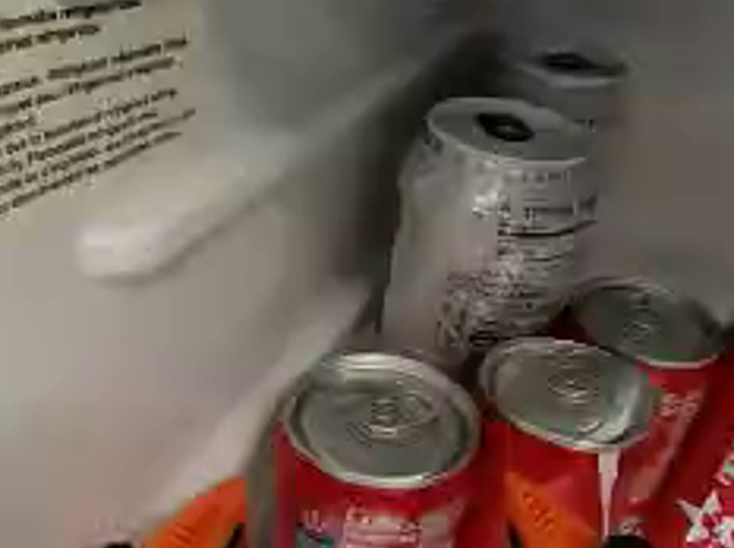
Quick check: is the taller silver can seen at (x=496, y=171) less than 29 mm wide? Format: JSON Answer: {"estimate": false}
Horizontally speaking, does the taller silver can seen at (x=496, y=171) need to move left or right to be in the middle of the image? Format: JSON Answer: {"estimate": "left"}
